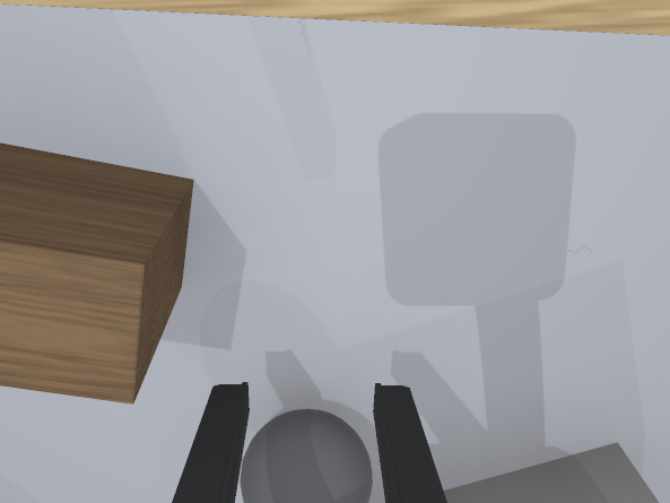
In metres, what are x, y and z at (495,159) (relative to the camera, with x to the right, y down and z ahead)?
(0.039, -0.022, 0.138)

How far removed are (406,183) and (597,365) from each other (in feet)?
0.268

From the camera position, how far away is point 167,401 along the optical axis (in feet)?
0.536

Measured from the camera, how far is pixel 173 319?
15.2cm

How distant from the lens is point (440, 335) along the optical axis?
15.8 centimetres

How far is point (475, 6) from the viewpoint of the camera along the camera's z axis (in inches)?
4.91

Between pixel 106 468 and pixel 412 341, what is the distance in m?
0.104

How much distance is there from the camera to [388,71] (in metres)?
0.128

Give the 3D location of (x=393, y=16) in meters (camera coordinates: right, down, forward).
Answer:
(0.013, -0.051, 0.125)

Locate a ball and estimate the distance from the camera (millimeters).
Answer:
[306, 478], 137 millimeters

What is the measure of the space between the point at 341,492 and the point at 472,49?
10.9 cm

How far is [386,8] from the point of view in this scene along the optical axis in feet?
0.407

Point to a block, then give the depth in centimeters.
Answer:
(44,267), 9.2 centimeters

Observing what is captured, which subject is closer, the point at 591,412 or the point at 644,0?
the point at 644,0

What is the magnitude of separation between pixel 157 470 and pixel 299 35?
0.443 ft

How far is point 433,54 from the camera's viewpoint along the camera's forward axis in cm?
12.7

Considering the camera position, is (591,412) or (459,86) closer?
(459,86)

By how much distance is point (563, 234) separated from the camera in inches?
5.79
